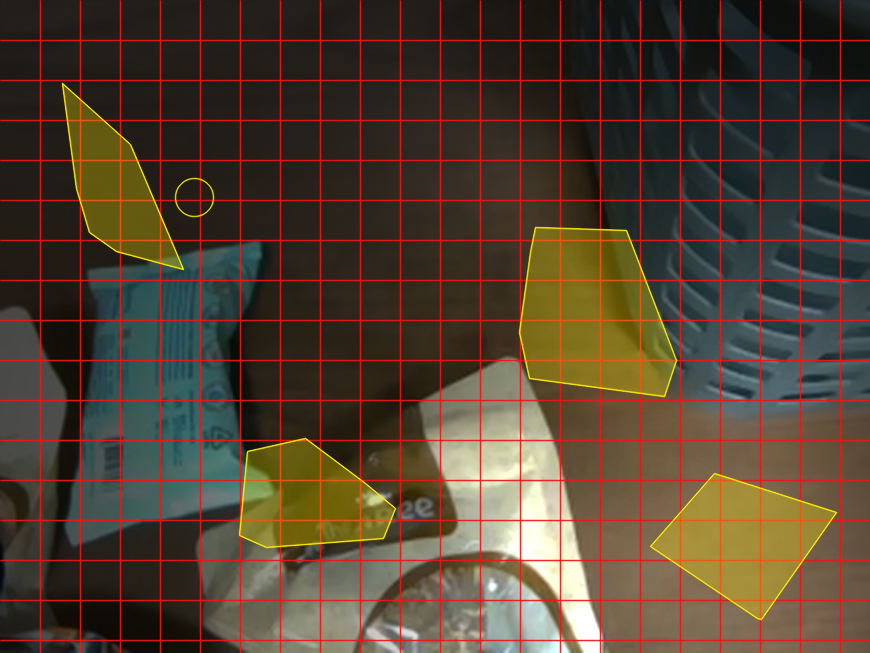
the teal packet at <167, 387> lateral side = Left
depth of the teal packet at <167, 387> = 0.369 m
